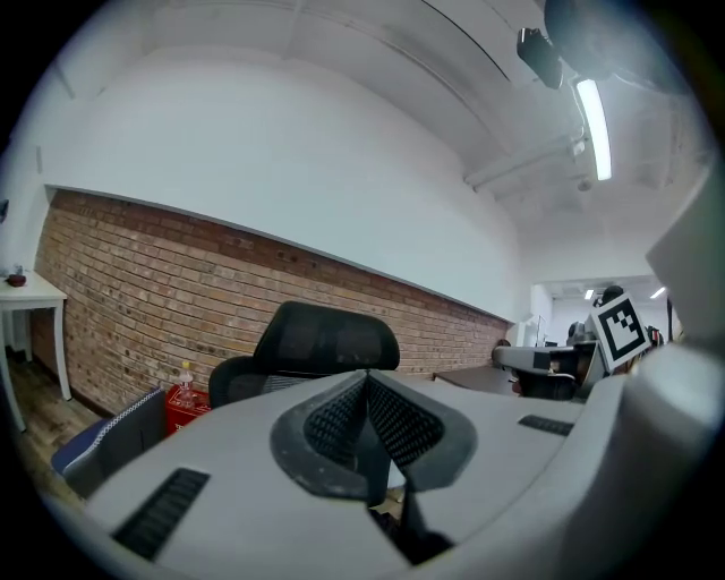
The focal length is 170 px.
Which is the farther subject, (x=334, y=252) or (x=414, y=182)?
(x=414, y=182)

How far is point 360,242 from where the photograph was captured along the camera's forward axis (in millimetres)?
920

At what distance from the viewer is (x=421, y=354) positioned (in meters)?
1.28

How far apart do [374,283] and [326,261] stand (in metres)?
0.34

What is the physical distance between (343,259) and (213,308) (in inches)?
28.45

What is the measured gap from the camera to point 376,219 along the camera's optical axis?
38.12 inches

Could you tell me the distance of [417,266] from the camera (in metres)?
1.10

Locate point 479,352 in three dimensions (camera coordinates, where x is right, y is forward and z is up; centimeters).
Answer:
(140.9, 174.0, -76.8)

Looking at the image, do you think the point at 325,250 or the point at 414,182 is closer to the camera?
the point at 325,250

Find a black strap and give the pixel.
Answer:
(424,544)

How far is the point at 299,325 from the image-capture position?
358mm

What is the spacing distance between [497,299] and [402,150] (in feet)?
6.13

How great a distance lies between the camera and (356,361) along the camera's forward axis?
1.348ft

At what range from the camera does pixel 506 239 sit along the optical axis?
76.01 inches

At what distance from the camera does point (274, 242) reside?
83.1 centimetres

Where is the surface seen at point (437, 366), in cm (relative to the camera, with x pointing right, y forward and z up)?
(67.5, 137.3, -69.3)

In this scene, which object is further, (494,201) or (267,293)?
(494,201)

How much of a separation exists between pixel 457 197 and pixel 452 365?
5.303ft
